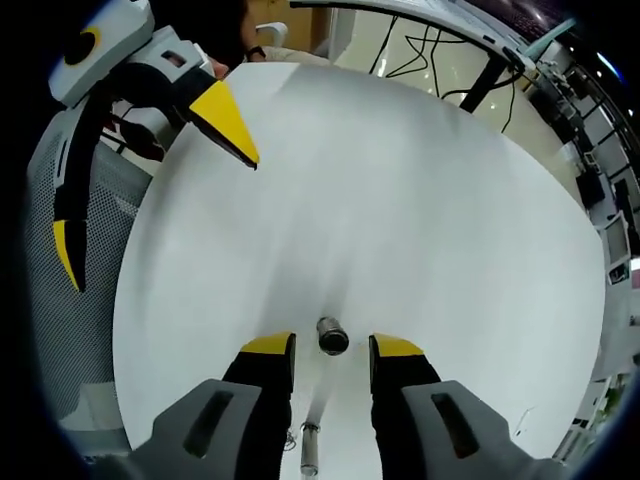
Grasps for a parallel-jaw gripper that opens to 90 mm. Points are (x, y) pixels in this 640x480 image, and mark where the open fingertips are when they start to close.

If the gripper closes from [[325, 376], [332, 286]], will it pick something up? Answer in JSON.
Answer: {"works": true}

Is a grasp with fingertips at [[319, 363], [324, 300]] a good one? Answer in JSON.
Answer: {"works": true}

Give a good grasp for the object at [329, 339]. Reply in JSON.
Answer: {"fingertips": [[302, 342], [357, 322]]}

